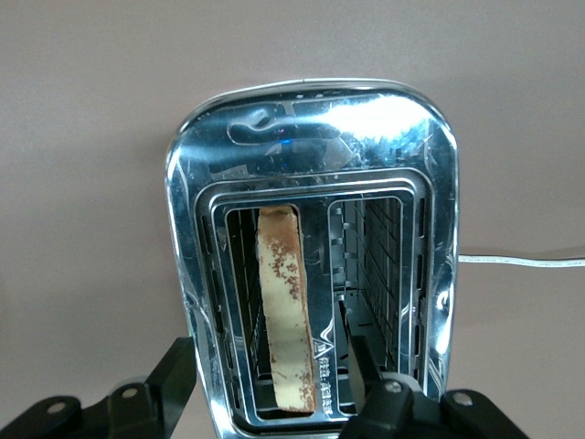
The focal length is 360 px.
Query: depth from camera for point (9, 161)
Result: 0.347m.
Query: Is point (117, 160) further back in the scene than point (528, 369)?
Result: No.
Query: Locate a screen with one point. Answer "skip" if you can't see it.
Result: skip
